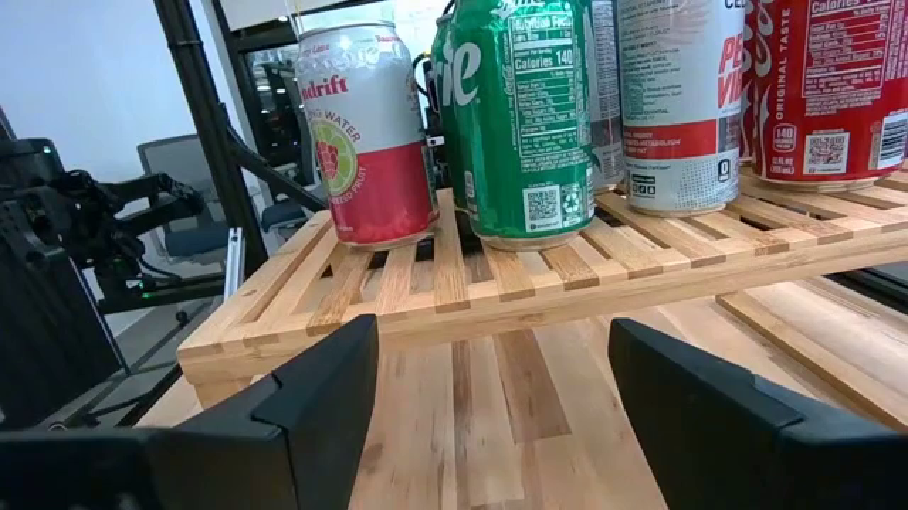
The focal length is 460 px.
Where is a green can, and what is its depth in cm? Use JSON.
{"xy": [518, 58], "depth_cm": 19.6}
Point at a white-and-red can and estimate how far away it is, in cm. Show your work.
Position in the image: (355, 65)
Edges: (316, 145), (422, 125)
Span in the image = sqrt((422 - 316)^2 + (145 - 125)^2) = 108 px
Actual span ≈ 6.0 cm
Depth = focal length * actual span / span in the image = 460 * 6.0 / 108 = 25.6 cm
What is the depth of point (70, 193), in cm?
72.9
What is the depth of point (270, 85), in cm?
398.6
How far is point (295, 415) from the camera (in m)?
0.06
